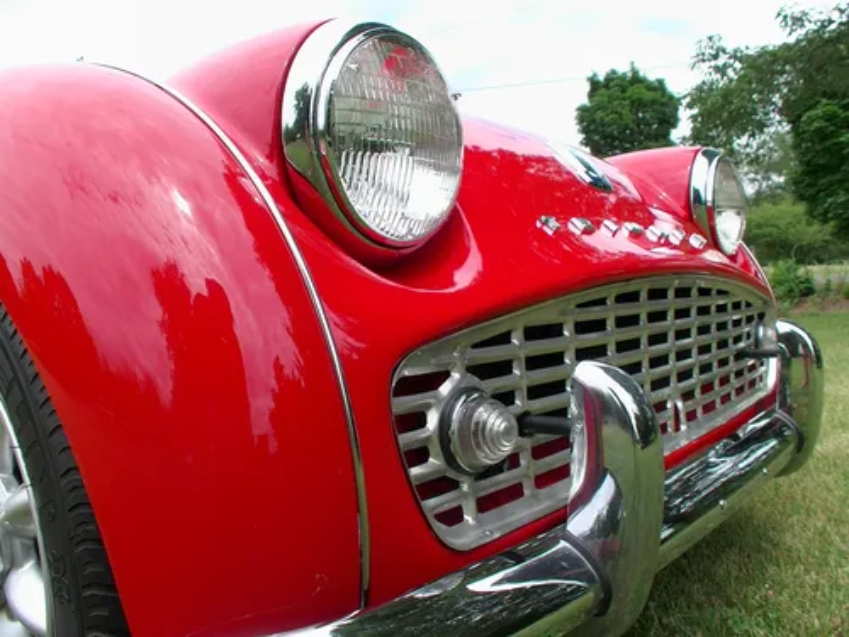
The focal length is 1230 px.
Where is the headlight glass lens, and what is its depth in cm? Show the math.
Position in the image: (393, 140)
Edge pixels: (381, 34), (403, 245)
Size in the image = sqrt((403 - 381)**2 + (245 - 34)**2) = 212 px
True size ~ 19.1 cm
Distance = focal length * true size / size in the image = 1230 * 19.1 / 212 = 110.8 cm
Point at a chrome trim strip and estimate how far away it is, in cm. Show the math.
Position in the image: (314, 304)
Edge pixels: (177, 90), (365, 600)
Size in the image = sqrt((365 - 177)**2 + (600 - 90)**2) = 544 px
True size ~ 46.9 cm
Distance = focal length * true size / size in the image = 1230 * 46.9 / 544 = 106.0 cm
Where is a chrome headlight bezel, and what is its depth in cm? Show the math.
Position in the image: (318, 124)
Edge pixels: (316, 29), (369, 245)
Size in the image = sqrt((369 - 316)**2 + (245 - 29)**2) = 222 px
True size ~ 19.4 cm
Distance = focal length * true size / size in the image = 1230 * 19.4 / 222 = 107.5 cm
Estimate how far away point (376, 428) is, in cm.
104.3
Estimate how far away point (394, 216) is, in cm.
111.5
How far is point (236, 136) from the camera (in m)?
1.11
